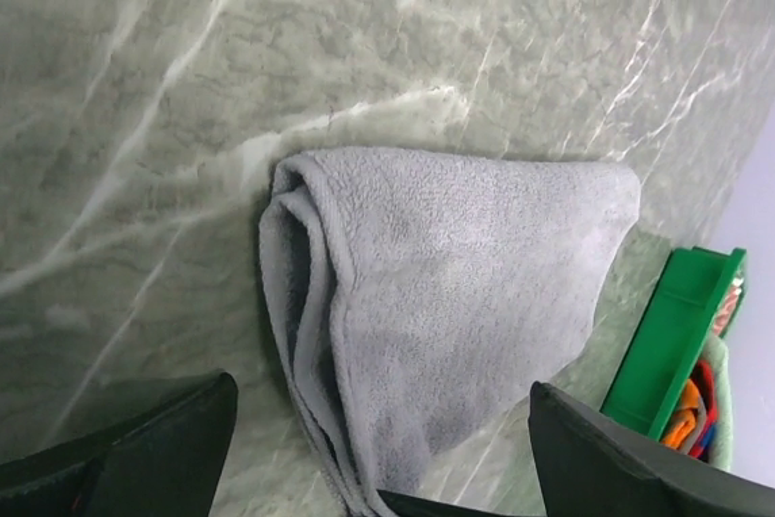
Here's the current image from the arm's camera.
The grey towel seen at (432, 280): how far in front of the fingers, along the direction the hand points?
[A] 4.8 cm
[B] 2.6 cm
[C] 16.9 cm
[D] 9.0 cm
[A] 4.8 cm
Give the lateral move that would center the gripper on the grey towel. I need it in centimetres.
right by 1.7 cm
